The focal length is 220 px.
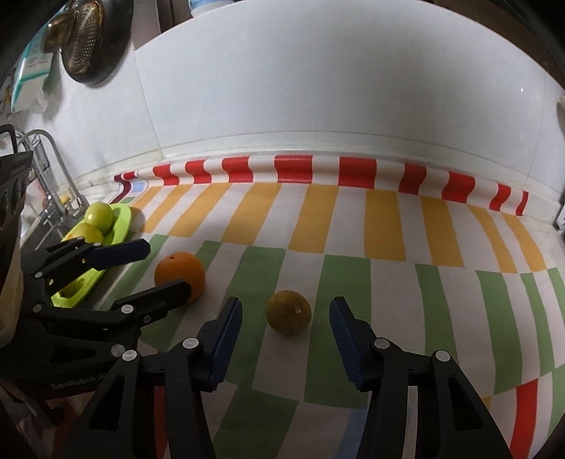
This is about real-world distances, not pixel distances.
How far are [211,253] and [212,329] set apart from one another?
4.68 inches

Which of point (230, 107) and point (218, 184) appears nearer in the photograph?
point (230, 107)

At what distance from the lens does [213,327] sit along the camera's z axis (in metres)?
0.086

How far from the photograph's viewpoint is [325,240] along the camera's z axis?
0.190 m

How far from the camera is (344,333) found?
0.087 m

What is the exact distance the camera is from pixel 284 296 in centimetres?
12.9

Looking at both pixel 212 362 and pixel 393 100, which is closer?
pixel 212 362

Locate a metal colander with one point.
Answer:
(85,39)

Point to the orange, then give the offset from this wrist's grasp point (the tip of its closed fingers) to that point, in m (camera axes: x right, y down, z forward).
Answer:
[180,274], offset (-0.076, -0.014, 0.011)

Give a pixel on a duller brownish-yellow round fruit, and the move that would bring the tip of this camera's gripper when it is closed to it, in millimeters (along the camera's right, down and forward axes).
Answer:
(289, 313), offset (1, 4, -7)

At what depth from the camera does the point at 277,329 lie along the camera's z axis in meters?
0.128

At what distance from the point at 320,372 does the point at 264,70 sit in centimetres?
28.5

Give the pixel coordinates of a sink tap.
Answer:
(65, 170)

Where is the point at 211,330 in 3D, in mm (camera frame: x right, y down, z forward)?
(-32, 37, 84)

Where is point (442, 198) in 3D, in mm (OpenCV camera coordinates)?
(196, -55, 215)

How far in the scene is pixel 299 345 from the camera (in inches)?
5.03

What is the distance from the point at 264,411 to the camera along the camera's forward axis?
98mm

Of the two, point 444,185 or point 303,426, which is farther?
point 444,185

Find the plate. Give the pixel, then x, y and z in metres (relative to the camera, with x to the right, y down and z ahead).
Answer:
[122, 226], at (-0.211, -0.021, 0.222)

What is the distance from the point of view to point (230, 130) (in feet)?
0.833

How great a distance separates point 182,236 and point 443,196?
1.022 feet

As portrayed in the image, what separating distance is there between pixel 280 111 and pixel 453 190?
9.08 inches
